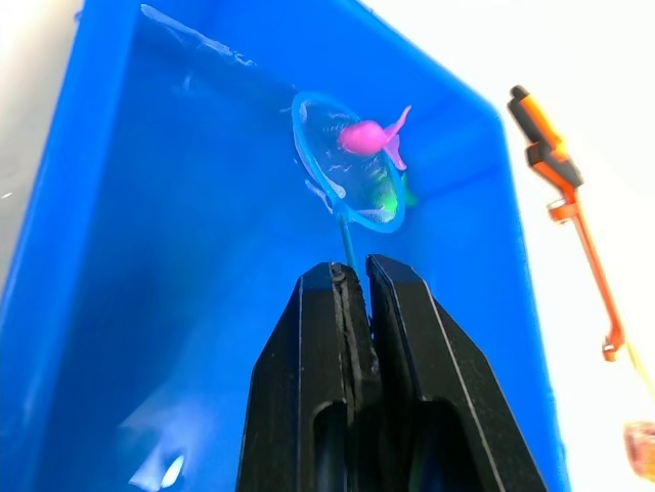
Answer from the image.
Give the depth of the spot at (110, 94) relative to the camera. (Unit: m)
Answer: Depth: 0.102 m.
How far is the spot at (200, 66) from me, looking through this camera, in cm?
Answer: It's roughly 18.5 cm from the lens.
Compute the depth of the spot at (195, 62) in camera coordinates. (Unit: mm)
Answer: It's 184 mm away.
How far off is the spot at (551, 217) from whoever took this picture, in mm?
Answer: It's roughly 432 mm from the lens.
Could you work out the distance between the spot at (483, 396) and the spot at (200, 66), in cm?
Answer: Roughly 18.3 cm.
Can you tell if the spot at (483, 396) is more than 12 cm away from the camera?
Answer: no
